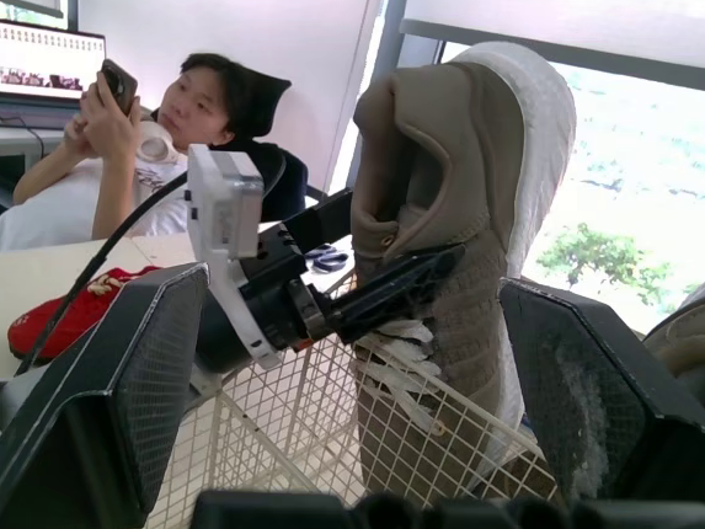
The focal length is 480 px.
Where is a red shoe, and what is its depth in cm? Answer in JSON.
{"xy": [21, 337], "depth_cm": 47.7}
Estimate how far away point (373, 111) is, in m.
0.213
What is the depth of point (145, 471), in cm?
7.0
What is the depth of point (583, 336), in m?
0.072
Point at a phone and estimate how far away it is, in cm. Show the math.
Position in the image: (122, 84)
Endpoints: (110, 59), (132, 103)
Apparent size = sqrt((132 - 110)**2 + (103 - 59)**2) = 49 px
Real size ~ 8.3 cm
Distance = focal length * real size / apparent size = 480 * 8.3 / 49 = 81.3 cm
